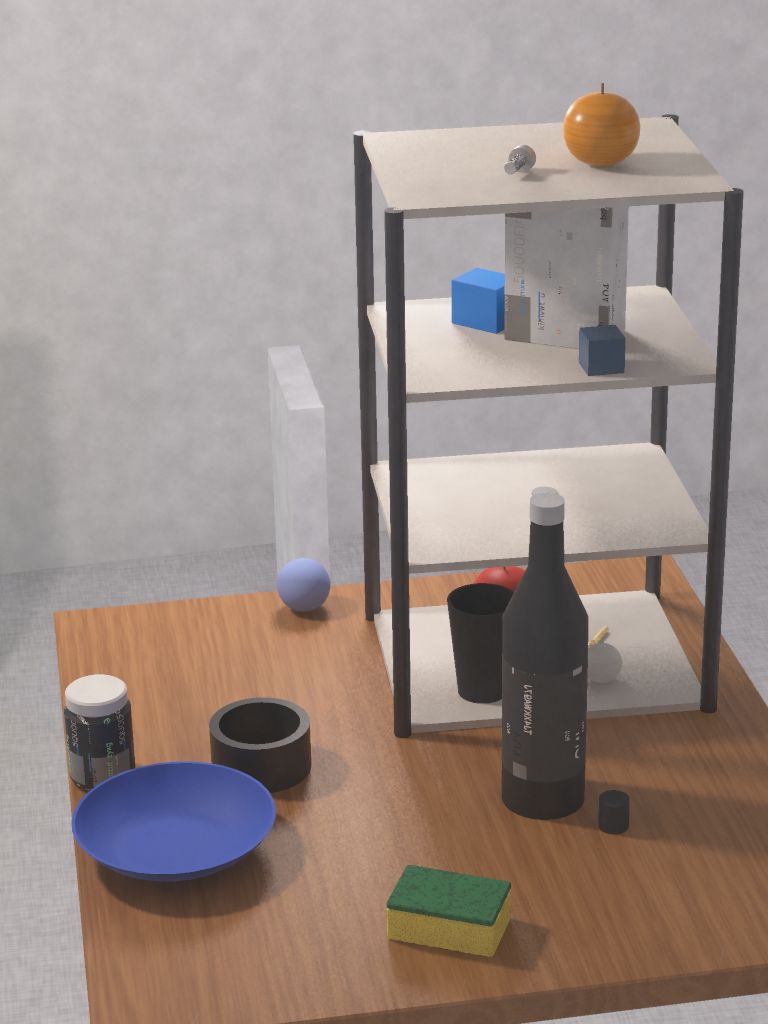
1. Estimate the camera's range to the block located at (x=479, y=300). I need it in m. Return JSON.
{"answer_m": 2.18}
2. Estimate the camera's range to the point at (x=106, y=685). I need it in m. Return JSON.
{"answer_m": 2.11}
3. Estimate the camera's range to the cap located at (x=613, y=812). I need it in m. Return JSON.
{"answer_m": 2.03}
